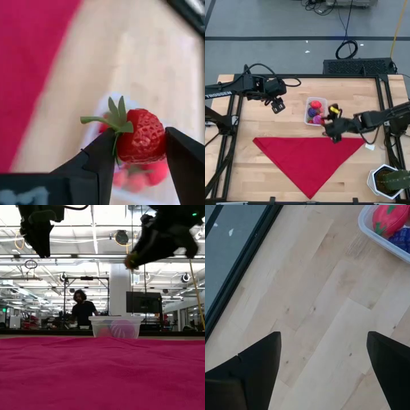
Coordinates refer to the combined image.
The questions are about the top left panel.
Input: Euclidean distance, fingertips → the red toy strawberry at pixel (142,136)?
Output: 1.7 cm
